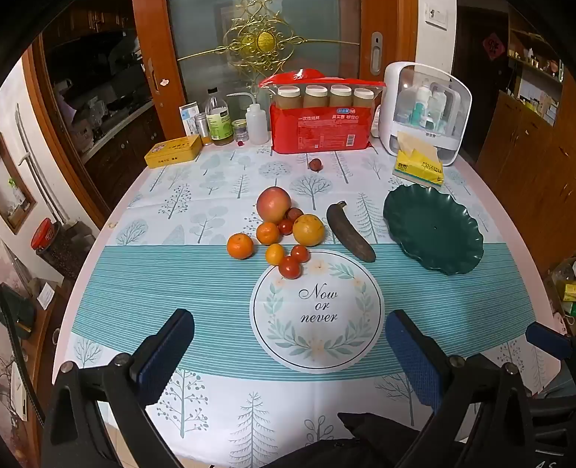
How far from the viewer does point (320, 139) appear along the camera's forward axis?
58.7 centimetres

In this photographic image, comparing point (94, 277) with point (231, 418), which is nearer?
point (231, 418)

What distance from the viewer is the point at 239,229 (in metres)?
0.437

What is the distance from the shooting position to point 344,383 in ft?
0.810

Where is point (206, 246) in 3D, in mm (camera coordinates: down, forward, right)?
(23, 412, -153)

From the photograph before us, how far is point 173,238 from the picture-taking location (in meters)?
0.432

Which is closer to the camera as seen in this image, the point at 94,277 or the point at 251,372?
the point at 251,372

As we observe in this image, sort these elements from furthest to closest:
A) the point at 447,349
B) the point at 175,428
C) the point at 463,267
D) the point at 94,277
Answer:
the point at 94,277
the point at 463,267
the point at 447,349
the point at 175,428

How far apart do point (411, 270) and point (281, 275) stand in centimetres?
22.6

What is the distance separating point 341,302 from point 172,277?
0.961 ft

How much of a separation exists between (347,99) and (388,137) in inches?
6.52

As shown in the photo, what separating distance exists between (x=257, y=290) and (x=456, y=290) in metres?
0.353

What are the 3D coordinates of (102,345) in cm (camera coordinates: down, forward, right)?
(19.4, 27.2, -33.6)

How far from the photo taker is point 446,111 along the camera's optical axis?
18.94 inches

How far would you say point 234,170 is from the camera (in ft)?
1.908

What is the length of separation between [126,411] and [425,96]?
2.653 feet

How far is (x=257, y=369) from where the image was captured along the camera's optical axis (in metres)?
0.266

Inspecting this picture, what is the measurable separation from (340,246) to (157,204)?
0.450 metres

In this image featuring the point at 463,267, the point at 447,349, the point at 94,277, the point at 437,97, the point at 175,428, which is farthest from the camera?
the point at 437,97

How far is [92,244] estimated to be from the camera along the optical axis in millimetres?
1142

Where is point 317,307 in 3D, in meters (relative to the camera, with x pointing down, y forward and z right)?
(0.108, 0.324, 0.044)

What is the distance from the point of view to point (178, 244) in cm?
41.9

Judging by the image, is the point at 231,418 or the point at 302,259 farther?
the point at 302,259
